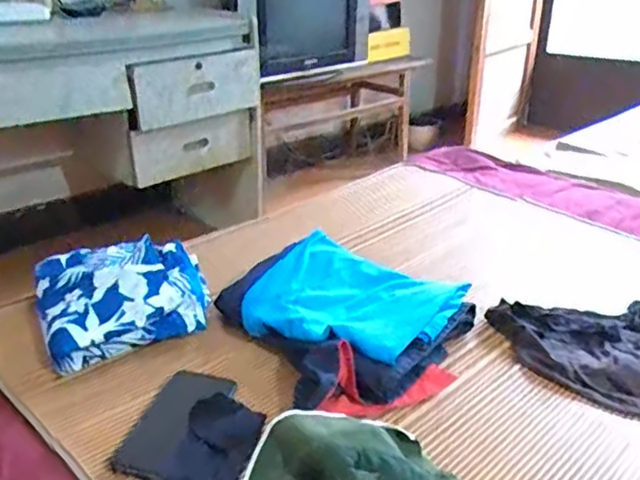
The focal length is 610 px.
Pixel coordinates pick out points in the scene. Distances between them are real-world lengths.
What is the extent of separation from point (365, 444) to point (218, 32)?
4.117ft

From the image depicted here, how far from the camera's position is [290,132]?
2.37 metres

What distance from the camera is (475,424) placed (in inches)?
26.49

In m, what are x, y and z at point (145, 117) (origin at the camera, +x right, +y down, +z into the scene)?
(-0.417, -0.292, 1.449)

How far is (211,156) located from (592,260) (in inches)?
42.54

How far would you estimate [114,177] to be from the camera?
63.58 inches

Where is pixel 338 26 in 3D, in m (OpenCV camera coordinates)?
(0.060, -0.699, 1.984)

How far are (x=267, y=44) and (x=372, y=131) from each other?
894 mm

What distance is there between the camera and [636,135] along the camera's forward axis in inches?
70.33

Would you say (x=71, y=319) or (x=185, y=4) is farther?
(x=185, y=4)

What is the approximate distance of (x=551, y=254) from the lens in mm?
1056

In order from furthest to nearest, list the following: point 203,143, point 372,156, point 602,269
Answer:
1. point 372,156
2. point 203,143
3. point 602,269

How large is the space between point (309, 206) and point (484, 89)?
1.73 metres

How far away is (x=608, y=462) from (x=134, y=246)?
0.65 meters

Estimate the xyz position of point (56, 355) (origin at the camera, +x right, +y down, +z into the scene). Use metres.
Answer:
(-0.312, 0.136, 0.717)

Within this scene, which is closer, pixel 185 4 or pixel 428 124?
pixel 185 4

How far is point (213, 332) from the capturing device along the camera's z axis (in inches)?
31.41

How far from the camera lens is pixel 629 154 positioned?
5.501ft

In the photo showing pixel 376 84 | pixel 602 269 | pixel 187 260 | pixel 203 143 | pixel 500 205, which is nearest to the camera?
pixel 187 260

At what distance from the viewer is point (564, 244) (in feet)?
3.51

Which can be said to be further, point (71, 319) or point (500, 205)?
point (500, 205)

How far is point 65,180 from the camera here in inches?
80.10

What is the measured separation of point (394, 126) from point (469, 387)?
2.02 m
